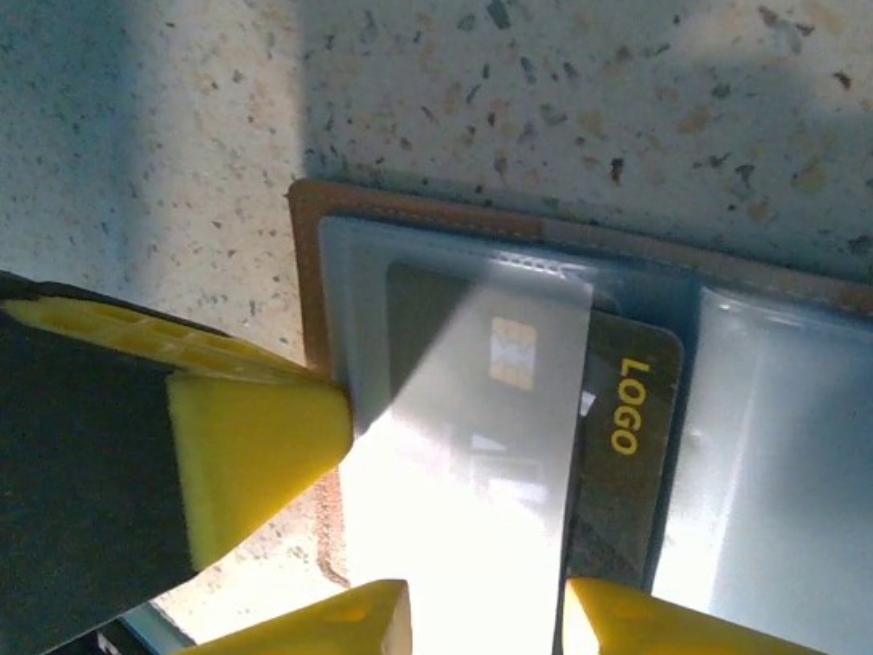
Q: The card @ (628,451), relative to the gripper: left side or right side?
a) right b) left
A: a
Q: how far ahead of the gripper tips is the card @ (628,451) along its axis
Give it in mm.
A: 12 millimeters.
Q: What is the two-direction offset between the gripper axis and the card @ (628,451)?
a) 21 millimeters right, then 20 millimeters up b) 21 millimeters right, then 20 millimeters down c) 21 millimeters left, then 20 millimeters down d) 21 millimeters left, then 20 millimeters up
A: a
